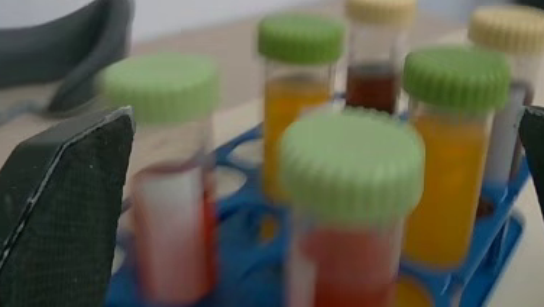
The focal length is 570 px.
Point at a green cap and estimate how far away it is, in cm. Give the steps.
Pixel: (352, 162)
Opposite edges: (279, 167), (423, 167)
Apparent size = 423 - 279 = 144 px
Actual size ~ 3.2 cm
Distance = focal length * actual size / apparent size = 570 * 3.2 / 144 = 12.7 cm
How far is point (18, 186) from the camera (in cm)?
6.7
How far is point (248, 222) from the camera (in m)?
0.22
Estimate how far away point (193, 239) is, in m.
0.16
